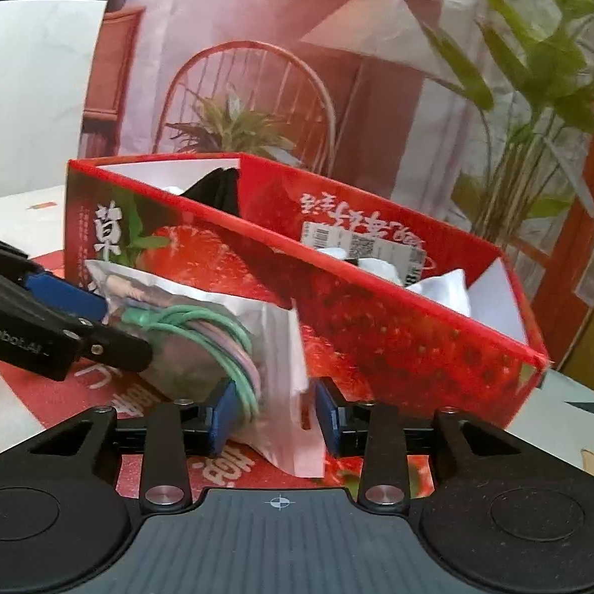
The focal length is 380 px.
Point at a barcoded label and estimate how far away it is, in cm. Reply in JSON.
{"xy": [408, 260], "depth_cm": 36.0}
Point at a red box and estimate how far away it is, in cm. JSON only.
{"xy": [391, 346], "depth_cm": 15.4}
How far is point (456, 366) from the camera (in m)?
0.141
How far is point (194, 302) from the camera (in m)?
0.177
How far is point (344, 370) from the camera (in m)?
0.168
